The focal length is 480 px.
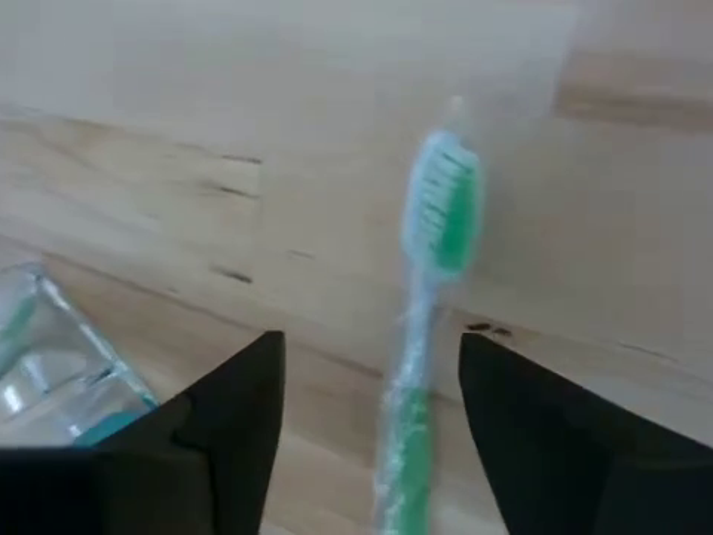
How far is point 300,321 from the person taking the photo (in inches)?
5.67

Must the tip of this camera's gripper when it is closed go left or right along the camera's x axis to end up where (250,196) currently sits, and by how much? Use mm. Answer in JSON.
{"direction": "left", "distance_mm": 35}

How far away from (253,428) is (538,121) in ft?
0.276

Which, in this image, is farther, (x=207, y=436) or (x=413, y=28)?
(x=413, y=28)

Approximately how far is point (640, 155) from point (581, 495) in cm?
6.9

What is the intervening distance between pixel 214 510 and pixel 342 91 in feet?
0.314

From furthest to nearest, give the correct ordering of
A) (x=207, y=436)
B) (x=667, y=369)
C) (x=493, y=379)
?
(x=667, y=369) > (x=493, y=379) > (x=207, y=436)

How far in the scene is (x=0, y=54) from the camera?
160 millimetres

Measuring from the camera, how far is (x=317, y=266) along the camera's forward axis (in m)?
0.136

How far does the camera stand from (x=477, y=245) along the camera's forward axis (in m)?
0.117

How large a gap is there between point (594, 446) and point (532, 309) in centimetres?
5.7

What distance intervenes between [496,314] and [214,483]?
0.266 feet

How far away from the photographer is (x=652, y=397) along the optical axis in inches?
4.41

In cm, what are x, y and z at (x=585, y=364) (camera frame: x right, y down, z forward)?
(5.3, 2.3, 11.6)

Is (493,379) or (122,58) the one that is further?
(122,58)

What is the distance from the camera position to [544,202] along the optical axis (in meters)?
0.109

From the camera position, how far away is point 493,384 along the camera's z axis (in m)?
0.089

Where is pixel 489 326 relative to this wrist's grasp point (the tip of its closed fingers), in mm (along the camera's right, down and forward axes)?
(29, -5, 13)

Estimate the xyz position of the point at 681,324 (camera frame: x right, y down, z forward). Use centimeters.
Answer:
(6.8, 1.2, 10.6)

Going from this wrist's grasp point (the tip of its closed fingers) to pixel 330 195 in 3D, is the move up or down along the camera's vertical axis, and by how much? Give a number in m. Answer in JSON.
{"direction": "up", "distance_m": 0.038}

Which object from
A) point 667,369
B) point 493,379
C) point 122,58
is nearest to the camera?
point 493,379

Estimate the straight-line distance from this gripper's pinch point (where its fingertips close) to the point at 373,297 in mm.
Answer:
25

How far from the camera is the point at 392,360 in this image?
0.135m

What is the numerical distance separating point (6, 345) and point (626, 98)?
22.7 centimetres

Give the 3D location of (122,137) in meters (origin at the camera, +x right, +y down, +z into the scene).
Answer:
(-0.075, -0.042, 0.150)

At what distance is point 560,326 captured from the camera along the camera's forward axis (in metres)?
0.115

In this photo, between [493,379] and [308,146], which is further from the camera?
[308,146]
